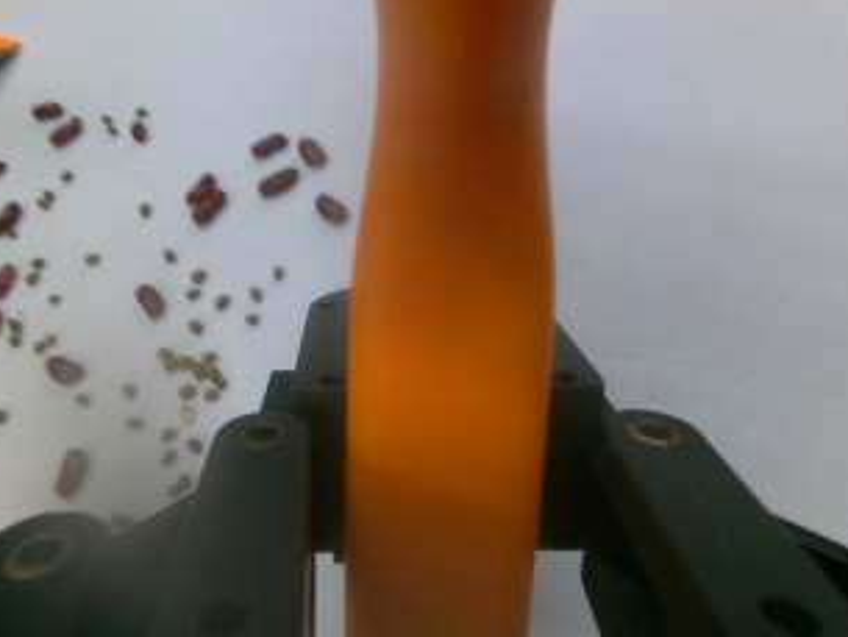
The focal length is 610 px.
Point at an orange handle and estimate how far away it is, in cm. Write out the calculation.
Position in the image: (454, 287)
Opposite edges: (354, 300), (552, 305)
Apparent size = √((552 − 354)² + (305 − 300)²) = 198 px
Real size ≈ 2.4 cm
Depth = focal length × real size / apparent size = 610 × 2.4 / 198 = 7.4 cm
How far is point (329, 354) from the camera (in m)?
0.090
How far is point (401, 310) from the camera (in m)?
0.072
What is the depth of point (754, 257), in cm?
19.9
